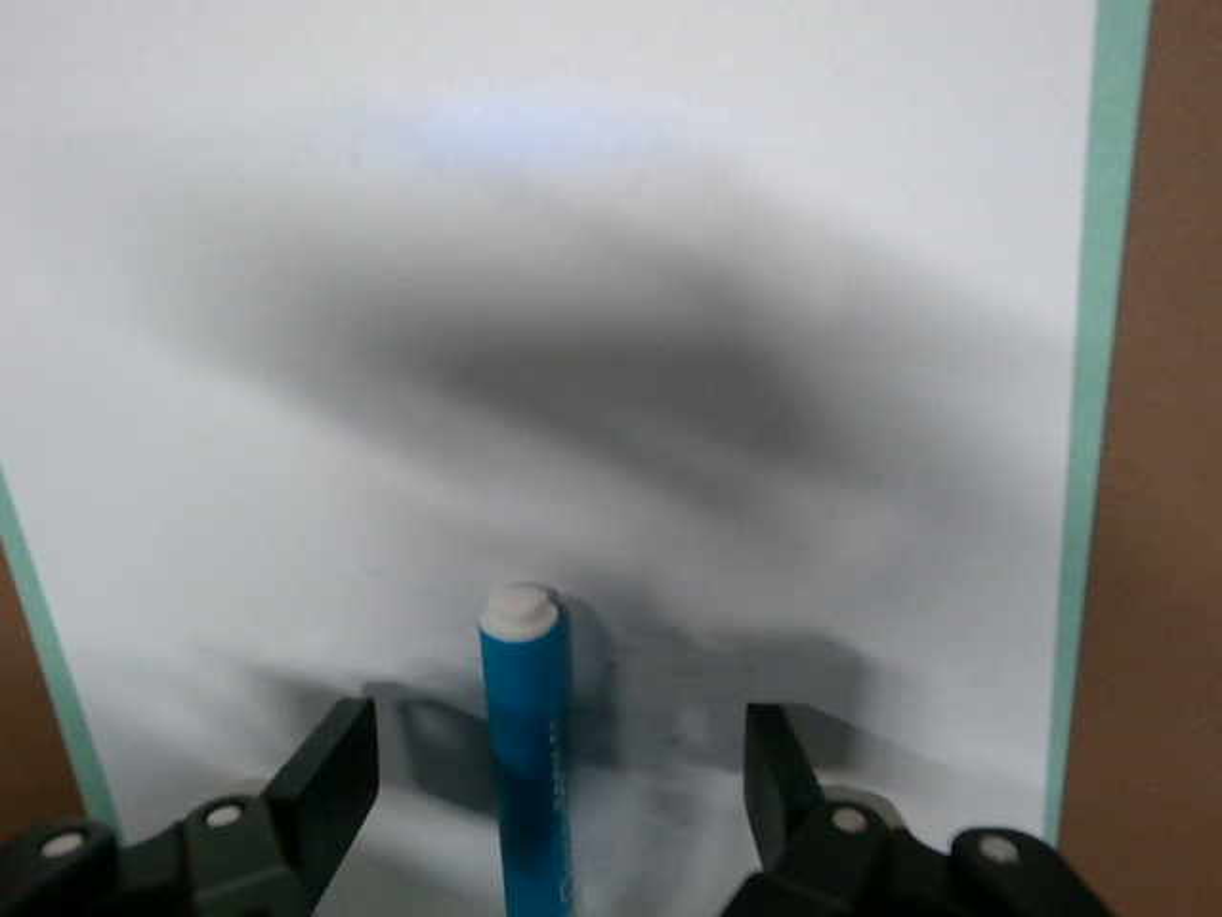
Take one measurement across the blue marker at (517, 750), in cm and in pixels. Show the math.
Physical size ≈ 1.5 cm
Edge pixels: (491, 751), (565, 750)
Size in the image = sqrt((565 - 491)^2 + (751 - 750)^2) = 74 px
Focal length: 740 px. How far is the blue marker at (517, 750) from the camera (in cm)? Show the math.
Depth = focal length * physical size / size in the image = 740 * 1.5 / 74 = 15.0 cm
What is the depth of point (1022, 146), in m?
0.124
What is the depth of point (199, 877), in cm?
9.7
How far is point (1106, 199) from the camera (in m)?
0.126
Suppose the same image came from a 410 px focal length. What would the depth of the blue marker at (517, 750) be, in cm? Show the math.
Depth = focal length * physical size / size in the image = 410 * 1.5 / 74 = 8.3 cm
